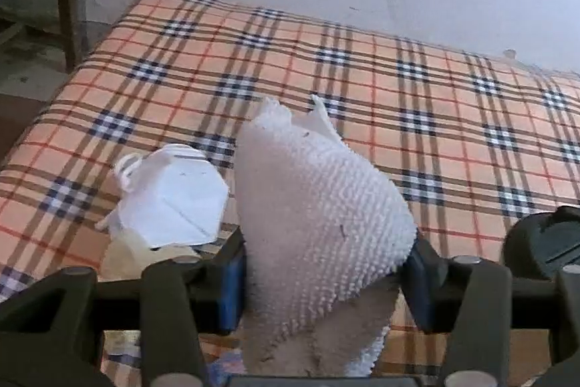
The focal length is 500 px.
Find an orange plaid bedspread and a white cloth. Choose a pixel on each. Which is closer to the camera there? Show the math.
Orange plaid bedspread: pixel (482, 142), depth ≈ 51.8 cm
White cloth: pixel (326, 226), depth ≈ 11.8 cm
Compare the depths: 11.8 < 51.8
Closer: white cloth
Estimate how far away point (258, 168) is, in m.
0.136
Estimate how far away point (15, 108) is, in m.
1.015
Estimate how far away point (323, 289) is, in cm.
11.1
